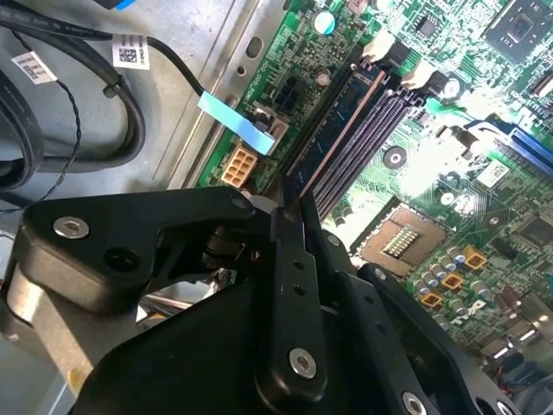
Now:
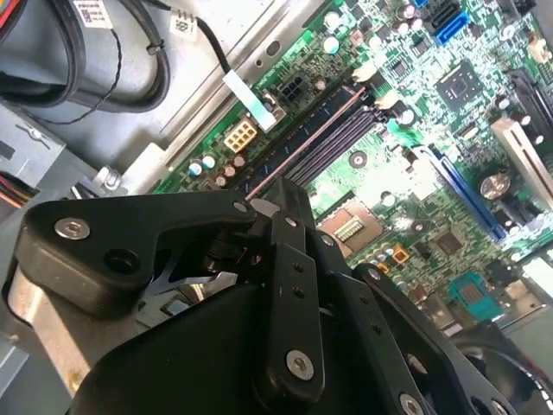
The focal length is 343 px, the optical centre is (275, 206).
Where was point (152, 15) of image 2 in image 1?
[100, 49]
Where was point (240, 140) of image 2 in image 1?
[240, 172]
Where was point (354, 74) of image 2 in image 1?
[365, 53]
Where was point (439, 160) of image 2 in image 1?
[508, 134]
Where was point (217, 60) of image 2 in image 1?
[188, 82]
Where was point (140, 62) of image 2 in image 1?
[107, 107]
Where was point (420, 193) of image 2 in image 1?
[487, 179]
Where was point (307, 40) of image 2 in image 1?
[292, 25]
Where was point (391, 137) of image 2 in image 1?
[434, 120]
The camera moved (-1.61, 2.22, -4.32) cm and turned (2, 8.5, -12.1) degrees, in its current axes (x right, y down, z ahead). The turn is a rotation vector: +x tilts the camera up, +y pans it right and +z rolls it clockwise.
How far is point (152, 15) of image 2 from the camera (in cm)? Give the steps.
In image 1: (100, 49)
Lens distortion: small
With the camera's turn undone = (100, 49) rotated by (-2, -8.5, 12.1) degrees = (74, 10)
Shift in x = 74 - 152 = -78 px
Pixels from centre = 74 - 275 = -201 px
Depth = (focal length * move right - pixels from centre * move ahead) / shift = (343 * (-1.61) - (-201) * (-4.32)) / (-78) = (-552.23 - 868.32) / (-78) = -1420.55 / (-78) = 18.2 cm
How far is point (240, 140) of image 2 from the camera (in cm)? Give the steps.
In image 1: (240, 172)
Lens distortion: small
With the camera's turn undone = (240, 172) rotated by (-2, -8.5, 12.1) degrees = (195, 171)
Shift in x = 195 - 240 = -45 px
Pixels from centre = 195 - 275 = -80 px
Depth = (focal length * move right - pixels from centre * move ahead) / shift = (343 * (-1.61) - (-80) * (-4.32)) / (-45) = (-552.23 - 345.6) / (-45) = -897.83 / (-45) = 20.0 cm
